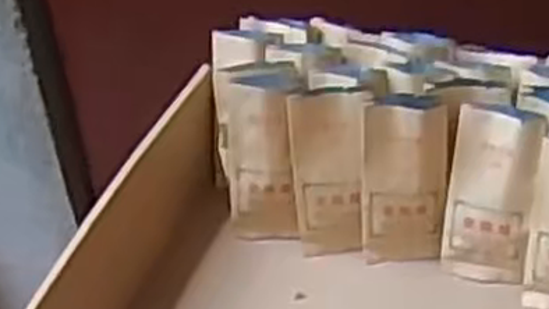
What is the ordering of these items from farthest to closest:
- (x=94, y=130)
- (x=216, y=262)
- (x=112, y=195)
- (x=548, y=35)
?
(x=94, y=130) > (x=548, y=35) > (x=216, y=262) > (x=112, y=195)

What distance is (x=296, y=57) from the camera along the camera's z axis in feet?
2.086

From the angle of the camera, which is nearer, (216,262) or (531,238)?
(531,238)

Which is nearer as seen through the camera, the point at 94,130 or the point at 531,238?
the point at 531,238

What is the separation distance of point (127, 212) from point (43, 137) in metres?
0.331

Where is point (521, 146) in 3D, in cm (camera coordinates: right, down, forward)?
(14.0, -0.4, 56.9)

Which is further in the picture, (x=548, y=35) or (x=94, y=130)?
(x=94, y=130)

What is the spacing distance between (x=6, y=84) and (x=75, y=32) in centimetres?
7.9

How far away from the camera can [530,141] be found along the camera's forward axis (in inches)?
22.31

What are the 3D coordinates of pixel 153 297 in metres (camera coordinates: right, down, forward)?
(-0.074, 0.087, 0.612)

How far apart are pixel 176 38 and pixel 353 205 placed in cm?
31.6

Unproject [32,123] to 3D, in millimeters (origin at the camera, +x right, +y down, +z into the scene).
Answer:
(-215, -28, 886)

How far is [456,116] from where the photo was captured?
0.580 meters

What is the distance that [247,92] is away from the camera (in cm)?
60.9

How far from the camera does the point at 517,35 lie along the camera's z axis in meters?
0.826

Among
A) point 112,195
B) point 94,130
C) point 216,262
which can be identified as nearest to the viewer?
point 112,195

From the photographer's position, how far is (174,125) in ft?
2.065

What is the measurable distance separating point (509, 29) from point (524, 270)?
296 mm

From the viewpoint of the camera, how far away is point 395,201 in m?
0.607

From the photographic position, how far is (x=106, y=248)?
1.879 ft

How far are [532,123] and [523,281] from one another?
100mm

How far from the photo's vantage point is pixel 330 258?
63.9cm

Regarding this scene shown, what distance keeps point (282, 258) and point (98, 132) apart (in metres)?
0.319
